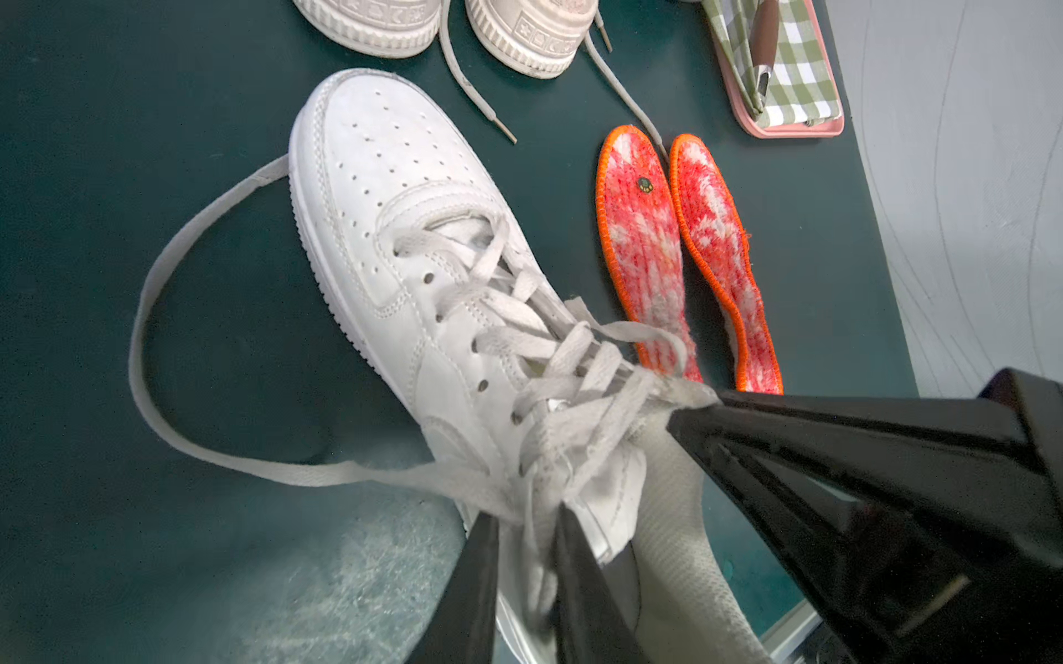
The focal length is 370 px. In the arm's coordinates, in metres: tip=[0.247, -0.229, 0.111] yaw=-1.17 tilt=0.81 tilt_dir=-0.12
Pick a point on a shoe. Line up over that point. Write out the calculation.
Shoe: pixel (393, 29)
Spot straight below the gripper: (527, 534)
Error right in the picture ~ -0.036 m
Error up in the picture ~ 0.199 m
Picture right, in the arm's axes = (cos(yaw), sin(yaw)) = (cos(-1.17), sin(-1.17)) = (0.390, -0.921)
Picture up, in the arm's axes = (-sin(yaw), cos(yaw)) = (0.921, 0.390)
Move = error right * picture right + error up * picture up = -0.036 * (0.390, -0.921) + 0.199 * (0.921, 0.390) = (0.169, 0.111) m
Goal = tip + move = (0.247, -0.229) + (0.169, 0.111) = (0.416, -0.118) m
Length of the move = sqrt(0.169**2 + 0.111**2) = 0.202 m
Lined up before moving (within 0.02 m)? 0.202 >= 0.02, so no
